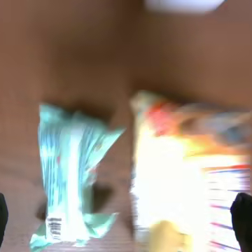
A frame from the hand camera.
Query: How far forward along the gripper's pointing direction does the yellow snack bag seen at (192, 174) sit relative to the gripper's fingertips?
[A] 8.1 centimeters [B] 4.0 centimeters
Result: [A]
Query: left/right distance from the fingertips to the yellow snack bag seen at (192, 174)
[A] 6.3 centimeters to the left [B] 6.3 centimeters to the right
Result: [B]
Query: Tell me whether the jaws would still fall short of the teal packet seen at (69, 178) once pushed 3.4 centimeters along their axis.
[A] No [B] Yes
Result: [B]
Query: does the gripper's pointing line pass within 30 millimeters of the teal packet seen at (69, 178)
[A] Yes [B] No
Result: [B]
